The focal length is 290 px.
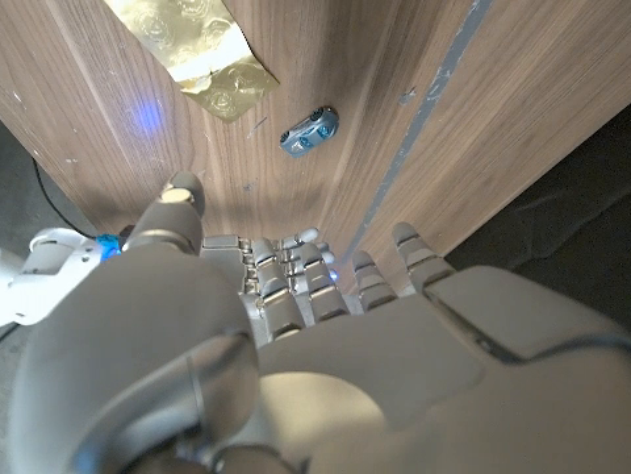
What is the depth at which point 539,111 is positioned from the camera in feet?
1.274

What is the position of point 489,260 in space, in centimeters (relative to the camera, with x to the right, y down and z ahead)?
(36.2, 4.5, 64.5)

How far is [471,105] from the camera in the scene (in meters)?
0.366

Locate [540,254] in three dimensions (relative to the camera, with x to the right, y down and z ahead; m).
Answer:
(0.382, 0.029, 0.531)

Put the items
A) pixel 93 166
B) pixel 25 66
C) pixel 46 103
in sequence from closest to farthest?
1. pixel 25 66
2. pixel 46 103
3. pixel 93 166

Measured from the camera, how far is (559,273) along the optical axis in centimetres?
50.0

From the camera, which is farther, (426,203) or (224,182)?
(426,203)

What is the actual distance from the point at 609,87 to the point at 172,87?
19.47 inches

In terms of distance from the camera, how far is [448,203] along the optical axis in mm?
542

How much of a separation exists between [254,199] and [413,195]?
0.265 metres

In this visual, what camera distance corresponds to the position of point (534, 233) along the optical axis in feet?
1.777

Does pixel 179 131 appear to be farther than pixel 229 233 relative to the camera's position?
No

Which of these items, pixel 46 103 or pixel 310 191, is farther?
pixel 310 191

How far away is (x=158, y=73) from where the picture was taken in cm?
27.8

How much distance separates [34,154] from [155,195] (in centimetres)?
14.0

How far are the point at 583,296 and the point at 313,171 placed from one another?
1.431 ft

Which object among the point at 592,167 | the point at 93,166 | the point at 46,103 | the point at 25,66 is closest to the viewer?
the point at 25,66

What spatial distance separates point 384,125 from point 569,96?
0.712 ft

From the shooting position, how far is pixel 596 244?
447mm

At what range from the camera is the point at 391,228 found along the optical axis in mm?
594

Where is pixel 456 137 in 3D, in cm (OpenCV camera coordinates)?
(18.6, -12.1, 40.8)

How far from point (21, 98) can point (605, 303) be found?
746mm

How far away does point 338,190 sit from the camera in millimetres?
468
